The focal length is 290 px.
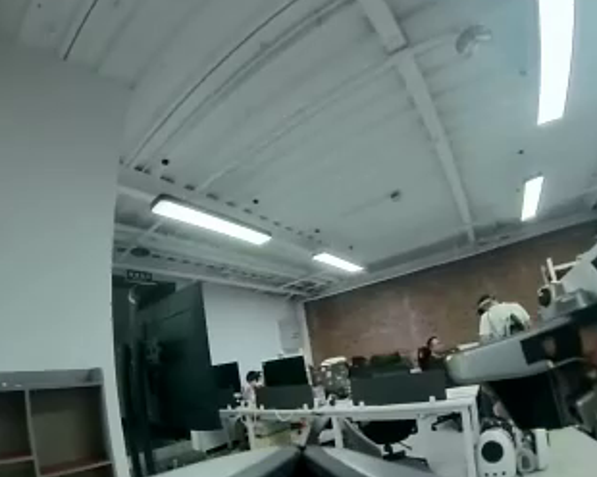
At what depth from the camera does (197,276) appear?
4.07 metres

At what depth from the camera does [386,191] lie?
128.30 inches

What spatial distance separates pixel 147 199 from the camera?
232.6cm

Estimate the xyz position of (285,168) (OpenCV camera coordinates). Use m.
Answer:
(-0.110, -0.635, 2.663)

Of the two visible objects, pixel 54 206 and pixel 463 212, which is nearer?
pixel 54 206

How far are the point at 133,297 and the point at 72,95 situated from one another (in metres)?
1.16

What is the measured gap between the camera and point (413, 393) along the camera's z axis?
1.92 meters

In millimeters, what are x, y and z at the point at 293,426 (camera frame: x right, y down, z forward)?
(-61, 2445, 3284)

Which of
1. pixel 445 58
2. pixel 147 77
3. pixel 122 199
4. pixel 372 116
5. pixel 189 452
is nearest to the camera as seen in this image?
pixel 147 77

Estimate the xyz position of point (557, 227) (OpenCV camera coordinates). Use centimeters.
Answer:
(404.5, -38.2, 379.2)

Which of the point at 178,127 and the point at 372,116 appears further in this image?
the point at 372,116

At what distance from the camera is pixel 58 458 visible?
630mm

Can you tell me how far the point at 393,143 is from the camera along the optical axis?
253.3 cm

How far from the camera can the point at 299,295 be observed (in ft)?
16.54

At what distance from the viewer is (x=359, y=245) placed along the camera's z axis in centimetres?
454.5

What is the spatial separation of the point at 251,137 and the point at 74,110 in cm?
125.5

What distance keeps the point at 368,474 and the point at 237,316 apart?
430.9cm

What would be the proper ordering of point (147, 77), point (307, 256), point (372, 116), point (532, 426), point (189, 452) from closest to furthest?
point (532, 426)
point (147, 77)
point (372, 116)
point (189, 452)
point (307, 256)

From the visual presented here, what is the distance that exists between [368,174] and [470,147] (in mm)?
1018

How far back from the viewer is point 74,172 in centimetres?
113.7

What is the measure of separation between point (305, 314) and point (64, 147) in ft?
15.07

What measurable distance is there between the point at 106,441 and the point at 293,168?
95.71 inches

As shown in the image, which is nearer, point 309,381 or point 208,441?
point 309,381
